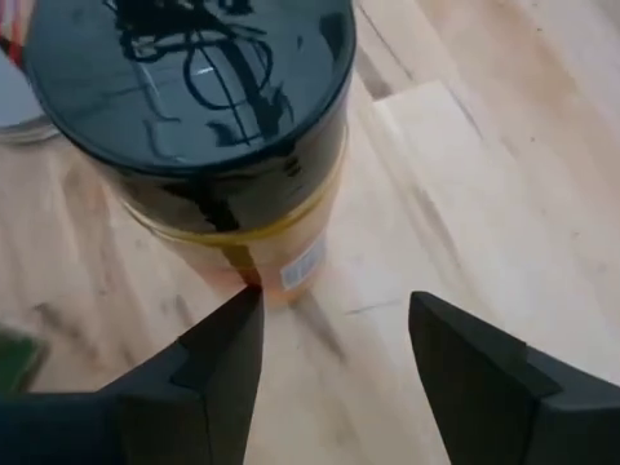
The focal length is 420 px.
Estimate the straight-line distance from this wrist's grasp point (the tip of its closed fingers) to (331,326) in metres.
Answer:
0.045

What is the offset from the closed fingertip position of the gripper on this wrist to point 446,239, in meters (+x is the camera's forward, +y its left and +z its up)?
(0.054, -0.045, 0.016)

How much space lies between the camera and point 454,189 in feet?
0.558

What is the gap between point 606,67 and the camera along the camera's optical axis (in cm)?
19.1

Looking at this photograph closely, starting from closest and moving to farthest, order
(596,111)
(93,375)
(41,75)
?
(41,75)
(93,375)
(596,111)

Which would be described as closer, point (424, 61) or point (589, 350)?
point (589, 350)

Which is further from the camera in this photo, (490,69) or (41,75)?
(490,69)

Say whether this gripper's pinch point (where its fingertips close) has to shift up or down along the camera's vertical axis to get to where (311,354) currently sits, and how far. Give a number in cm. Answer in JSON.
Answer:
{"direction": "down", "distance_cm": 2.4}

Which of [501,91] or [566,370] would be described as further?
[501,91]

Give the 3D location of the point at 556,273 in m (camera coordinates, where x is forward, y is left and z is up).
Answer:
(0.160, -0.093, -0.015)

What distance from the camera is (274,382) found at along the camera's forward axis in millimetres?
145

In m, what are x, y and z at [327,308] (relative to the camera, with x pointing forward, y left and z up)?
(0.154, -0.006, -0.028)

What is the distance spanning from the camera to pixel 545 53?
0.634ft

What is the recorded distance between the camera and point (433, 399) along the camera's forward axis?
3.65 inches

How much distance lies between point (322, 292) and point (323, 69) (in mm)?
106

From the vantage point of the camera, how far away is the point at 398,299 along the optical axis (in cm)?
15.5

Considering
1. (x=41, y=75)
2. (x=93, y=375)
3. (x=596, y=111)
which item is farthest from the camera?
(x=596, y=111)

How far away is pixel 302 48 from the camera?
6.1 centimetres

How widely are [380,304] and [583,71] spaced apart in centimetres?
14.3

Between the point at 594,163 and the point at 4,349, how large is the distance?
22.7 centimetres

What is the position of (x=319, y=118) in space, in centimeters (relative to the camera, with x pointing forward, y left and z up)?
(6.0, -0.1, 1.6)

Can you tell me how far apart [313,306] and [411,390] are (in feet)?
0.146

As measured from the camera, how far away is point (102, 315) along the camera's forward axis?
15.1 centimetres

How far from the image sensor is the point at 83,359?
146mm

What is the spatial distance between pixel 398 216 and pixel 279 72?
4.49 inches

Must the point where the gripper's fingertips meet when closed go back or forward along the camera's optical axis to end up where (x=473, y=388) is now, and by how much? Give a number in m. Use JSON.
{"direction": "back", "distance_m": 0.033}

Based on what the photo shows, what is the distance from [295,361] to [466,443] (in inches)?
3.04
